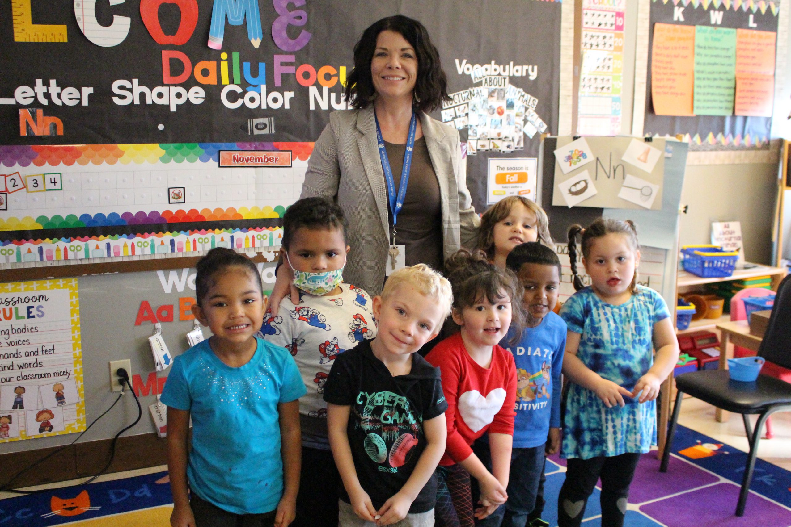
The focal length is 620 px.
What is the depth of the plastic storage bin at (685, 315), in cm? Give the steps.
Opposite edges: (681, 297), (681, 330)
Real span ~ 18.1 cm
Span in pixels = 330 - 297 = 33 px
Distance = focal length * real span / span in pixels = 620 * 18.1 / 33 = 340.1 cm
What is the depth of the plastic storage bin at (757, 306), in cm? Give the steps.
Opposite edges: (744, 305), (775, 297)
Real span ~ 17.1 cm
Span in pixels = sqrt((775 - 744)**2 + (305 - 297)**2) = 32 px
Distance = focal length * real span / span in pixels = 620 * 17.1 / 32 = 331.3 cm
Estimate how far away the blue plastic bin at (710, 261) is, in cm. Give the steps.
Opposite edges: (683, 259), (737, 259)
Real span ~ 32.2 cm
Span in pixels = 737 - 683 = 54 px
Distance = focal length * real span / span in pixels = 620 * 32.2 / 54 = 369.7 cm
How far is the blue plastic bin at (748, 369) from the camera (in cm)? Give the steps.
Opposite edges: (728, 365), (765, 361)
Real span ~ 15.9 cm
Span in pixels = sqrt((765 - 728)**2 + (365 - 361)**2) = 37 px
Distance = focal length * real span / span in pixels = 620 * 15.9 / 37 = 266.4 cm
